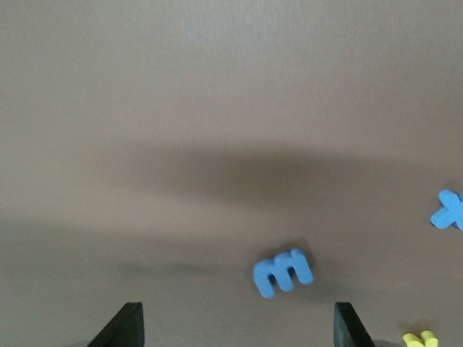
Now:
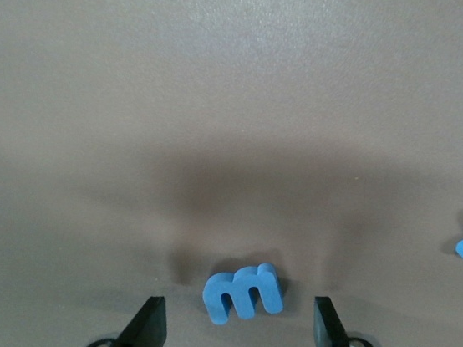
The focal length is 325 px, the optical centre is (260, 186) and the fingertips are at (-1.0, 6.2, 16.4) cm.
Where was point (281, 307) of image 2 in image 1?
[312, 279]
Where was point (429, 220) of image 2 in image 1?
[409, 202]
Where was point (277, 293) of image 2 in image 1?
[308, 269]
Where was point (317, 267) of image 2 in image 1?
[335, 246]
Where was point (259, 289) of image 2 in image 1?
[294, 268]
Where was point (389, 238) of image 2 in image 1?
[383, 218]
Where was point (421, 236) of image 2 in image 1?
[405, 214]
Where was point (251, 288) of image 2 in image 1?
[288, 268]
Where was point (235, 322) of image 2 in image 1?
[280, 294]
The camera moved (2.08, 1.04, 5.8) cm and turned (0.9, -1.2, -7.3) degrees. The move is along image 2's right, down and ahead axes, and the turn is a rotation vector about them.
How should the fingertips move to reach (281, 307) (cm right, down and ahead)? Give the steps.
In image 1: (312, 279)
Lens distortion: small
Corrected for the turn = (312, 279) rotated by (-0.9, 1.2, 7.3) degrees = (307, 291)
Disparity in x = 307 - 281 = 26 px
Pixels from centre = 307 - 260 = 47 px
Depth = (focal length × move right - pixels from centre × move ahead) / disparity = (325 × 2.08 - 47 × 5.8) / 26 = (676 - 272.6) / 26 = 403.4 / 26 = 15.5 cm
Right of the camera = (x - centre x) × depth / focal length = (281 - 260) × 15.5 / 325 = 1.0 cm
Down from the camera = (y - centre y) × depth / focal length = (307 - 186) × 15.5 / 325 = 5.8 cm
Offset = (right, down, depth) - fingertips = (1.0, 5.8, 15.5) - (-1.0, 6.2, 16.4) = (2.0, -0.4, -0.9) cm
Between the fingers? maybe
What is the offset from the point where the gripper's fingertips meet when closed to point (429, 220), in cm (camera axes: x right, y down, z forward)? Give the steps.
In image 1: (409, 202)
Lens distortion: small
Corrected for the turn = (409, 202) rotated by (-0.9, 1.2, 7.3) degrees = (414, 227)
Disparity in x = 414 - 429 = -15 px
Pixels from centre = 414 - 260 = 154 px
Depth = (focal length × move right - pixels from centre × move ahead) / disparity = (325 × 2.08 - 154 × 5.8) / (-15) = (676 - 893.2) / (-15) = -217.2 / (-15) = 14.5 cm
Right of the camera ≈ 7.7 cm
Down from the camera ≈ 1.5 cm
Offset = (right, down, depth) - fingertips = (7.7, 1.5, 14.5) - (-1.0, 6.2, 16.4) = (8.7, -4.7, -1.9) cm
Between the fingers? no
